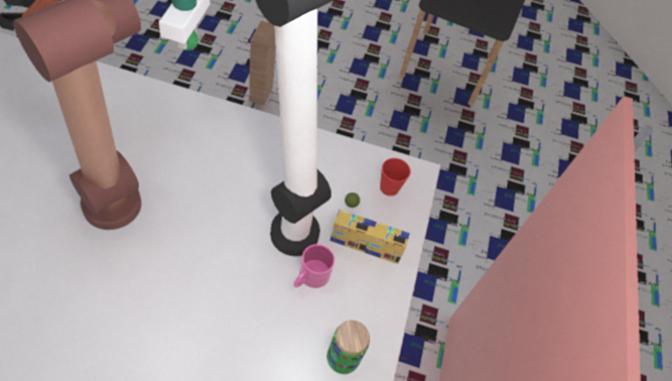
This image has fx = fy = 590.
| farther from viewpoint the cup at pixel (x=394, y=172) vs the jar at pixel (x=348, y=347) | The cup |
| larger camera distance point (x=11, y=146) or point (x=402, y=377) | Point (x=402, y=377) |
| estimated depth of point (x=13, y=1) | 1.23 metres |
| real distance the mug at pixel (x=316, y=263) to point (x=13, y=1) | 0.88 metres |
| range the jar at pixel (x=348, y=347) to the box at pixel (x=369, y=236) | 0.30 metres |
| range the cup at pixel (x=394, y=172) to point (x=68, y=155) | 0.84 metres |
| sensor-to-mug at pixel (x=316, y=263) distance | 1.42 metres |
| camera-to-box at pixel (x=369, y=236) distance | 1.40 metres |
